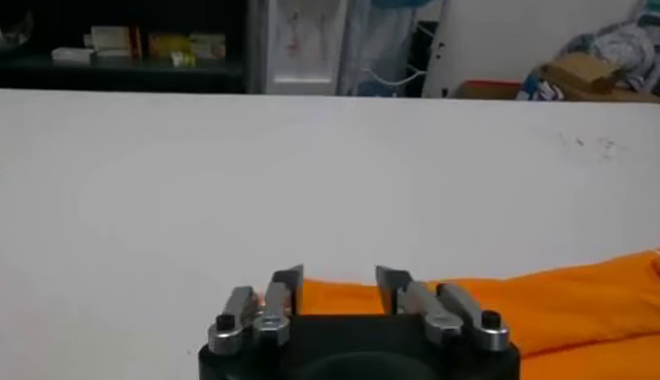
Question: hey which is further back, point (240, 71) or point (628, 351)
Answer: Point (240, 71)

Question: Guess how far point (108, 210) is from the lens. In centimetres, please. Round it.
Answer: 36 cm

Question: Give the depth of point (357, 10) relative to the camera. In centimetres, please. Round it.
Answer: 183 cm

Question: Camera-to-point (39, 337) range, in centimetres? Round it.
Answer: 25 cm

